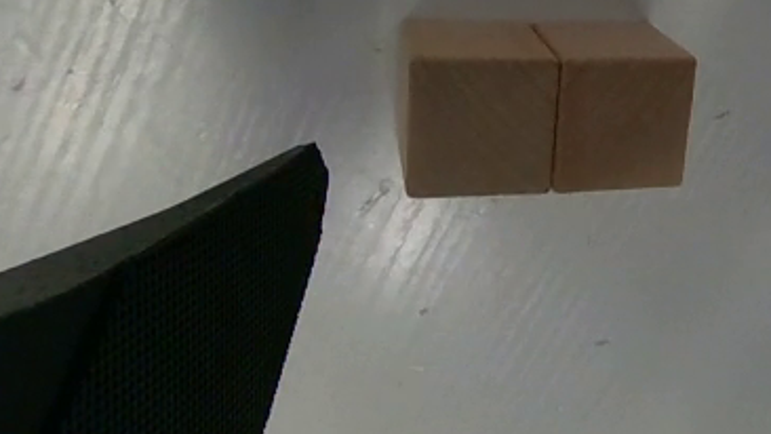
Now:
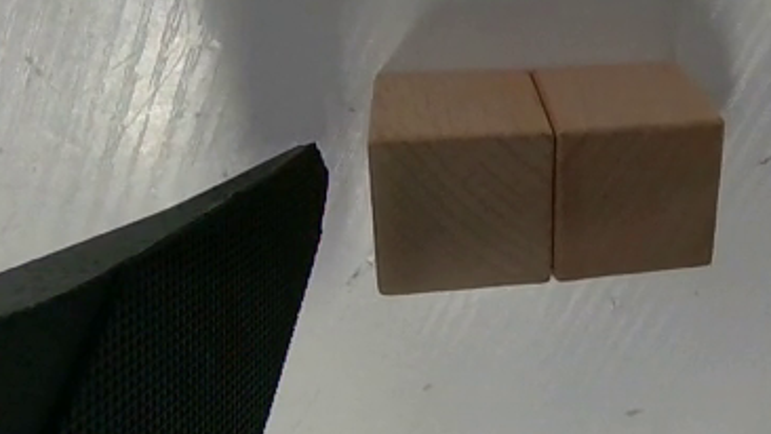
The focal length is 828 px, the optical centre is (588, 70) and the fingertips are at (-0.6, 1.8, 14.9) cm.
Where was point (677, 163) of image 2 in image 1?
[657, 92]
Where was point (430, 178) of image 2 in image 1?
[457, 93]
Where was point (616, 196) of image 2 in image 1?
[607, 118]
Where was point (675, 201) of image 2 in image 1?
[654, 124]
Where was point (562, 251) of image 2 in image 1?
[561, 164]
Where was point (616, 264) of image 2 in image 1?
[604, 178]
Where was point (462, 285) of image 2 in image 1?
[477, 191]
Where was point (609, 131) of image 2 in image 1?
[604, 62]
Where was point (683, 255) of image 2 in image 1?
[660, 172]
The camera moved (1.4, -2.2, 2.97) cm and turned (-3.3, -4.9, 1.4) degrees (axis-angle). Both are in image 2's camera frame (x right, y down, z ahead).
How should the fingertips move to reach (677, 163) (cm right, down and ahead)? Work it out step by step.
Match in image 1: (657, 92)
Lens distortion: small
With the camera's turn undone = (657, 92) rotated by (3.3, 4.9, -1.4) degrees = (729, 42)
Disparity in y = 42 - 163 = -121 px
Pixels from centre = 42 - 70 = -28 px
Depth = (focal length * move down - pixels from centre * move ahead) / disparity = (828 * (-2.2) - (-28) * 2.97) / (-121) = (-1821.6 - (-83.16)) / (-121) = -1738.44 / (-121) = 14.4 cm
Right of the camera = (x - centre x) * depth / focal length = (677 - 588) * 14.4 / 828 = 1.5 cm
Down from the camera = (y - centre y) * depth / focal length = (163 - 70) * 14.4 / 828 = 1.6 cm
From the fingertips = (right, down, depth) - fingertips = (1.5, 1.6, 14.4) - (-0.6, 1.8, 14.9) = (2.1, -0.2, -0.5) cm
Between the fingers? maybe
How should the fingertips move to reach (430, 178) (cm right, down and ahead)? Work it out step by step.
Match in image 1: (457, 93)
Lens distortion: small
With the camera's turn undone = (457, 93) rotated by (3.3, 4.9, -1.4) degrees = (529, 48)
Disparity in y = 48 - 178 = -130 px
Pixels from centre = 48 - 70 = -22 px
Depth = (focal length * move down - pixels from centre * move ahead) / disparity = (828 * (-2.2) - (-22) * 2.97) / (-130) = (-1821.6 - (-65.34)) / (-130) = -1756.26 / (-130) = 13.5 cm
Right of the camera = (x - centre x) * depth / focal length = (430 - 588) * 13.5 / 828 = -2.6 cm
Down from the camera = (y - centre y) * depth / focal length = (178 - 70) * 13.5 / 828 = 1.8 cm
From the fingertips = (right, down, depth) - fingertips = (-2.6, 1.8, 13.5) - (-0.6, 1.8, 14.9) = (-2.0, 0.0, -1.4) cm
Between the fingers? maybe
